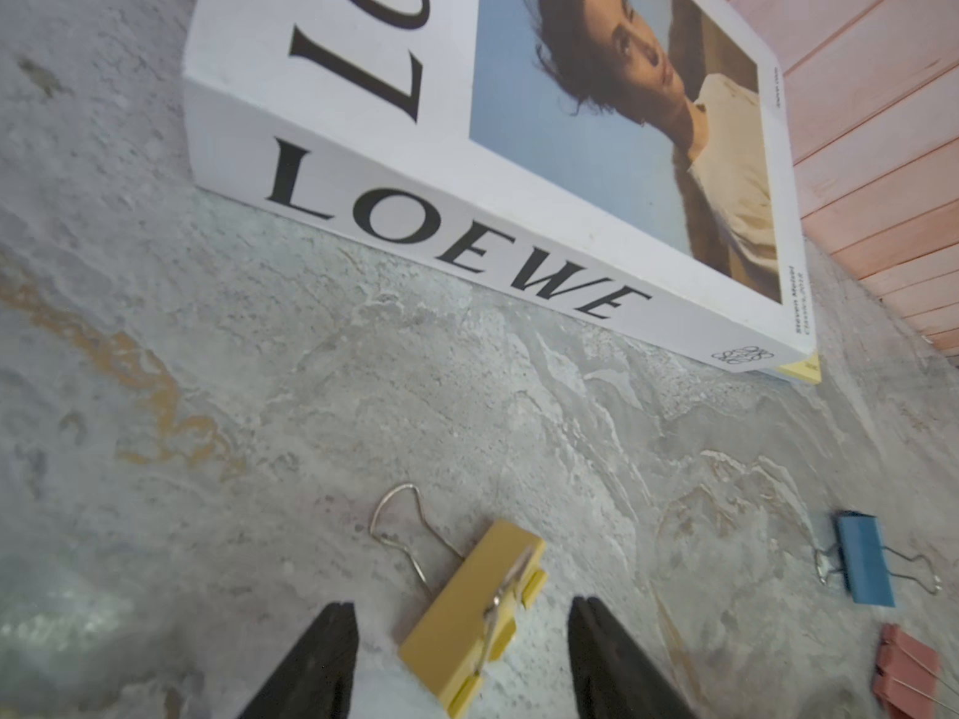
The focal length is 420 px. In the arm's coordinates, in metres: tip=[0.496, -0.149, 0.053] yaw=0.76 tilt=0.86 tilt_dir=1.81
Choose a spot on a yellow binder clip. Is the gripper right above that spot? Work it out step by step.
Yellow binder clip: at (462, 633)
Spot straight below the gripper: (402, 584)
Offset right in the picture ≈ 0.012 m
Offset up in the picture ≈ -0.012 m
Picture right, in the arm's axes = (cos(yaw), sin(yaw)) = (cos(0.76), sin(0.76)) = (0.725, 0.689)
Picture up, in the arm's axes = (-sin(yaw), cos(yaw)) = (-0.689, 0.725)
Move = offset right × picture right + offset up × picture up = 0.012 × (0.725, 0.689) + (-0.012) × (-0.689, 0.725) = (0.017, 0.000) m
Target = tip + move = (0.496, -0.149) + (0.017, 0.000) = (0.513, -0.149) m
Distance to move = √(0.017² + 0.000²) = 0.017 m
Lined up (within 0.02 m)? 0.017 < 0.02, so yes
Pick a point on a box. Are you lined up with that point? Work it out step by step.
Box: at (553, 147)
Spot straight below the gripper: (402, 584)
Offset right in the picture ≈ 0.029 m
Offset up in the picture ≈ 0.125 m
Picture right, in the arm's axes = (cos(yaw), sin(yaw)) = (cos(0.76), sin(0.76)) = (0.725, 0.689)
Picture up, in the arm's axes = (-sin(yaw), cos(yaw)) = (-0.689, 0.725)
Move = offset right × picture right + offset up × picture up = 0.029 × (0.725, 0.689) + 0.125 × (-0.689, 0.725) = (-0.065, 0.111) m
Target = tip + move = (0.496, -0.149) + (-0.065, 0.111) = (0.431, -0.038) m
Distance to move = √((-0.065)² + 0.111²) = 0.129 m
Lined up (within 0.02 m)? 0.129 ≥ 0.02, so no
